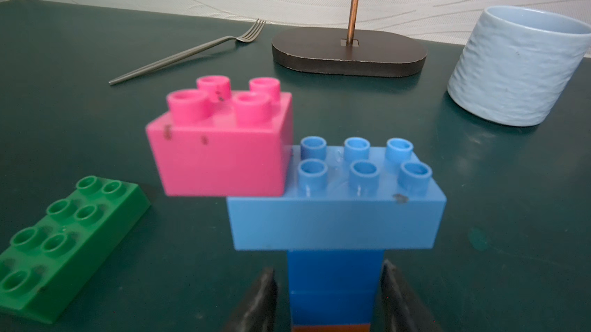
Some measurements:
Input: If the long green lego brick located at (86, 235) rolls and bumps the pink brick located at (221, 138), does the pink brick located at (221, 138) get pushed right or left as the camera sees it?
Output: right
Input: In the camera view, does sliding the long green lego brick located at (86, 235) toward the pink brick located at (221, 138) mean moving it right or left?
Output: right
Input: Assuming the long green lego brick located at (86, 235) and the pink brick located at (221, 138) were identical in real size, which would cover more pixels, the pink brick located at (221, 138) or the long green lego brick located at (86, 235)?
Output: the pink brick
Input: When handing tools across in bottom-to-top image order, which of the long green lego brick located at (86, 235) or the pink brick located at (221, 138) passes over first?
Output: the long green lego brick
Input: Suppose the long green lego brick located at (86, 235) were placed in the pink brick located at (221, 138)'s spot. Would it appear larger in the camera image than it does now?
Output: yes
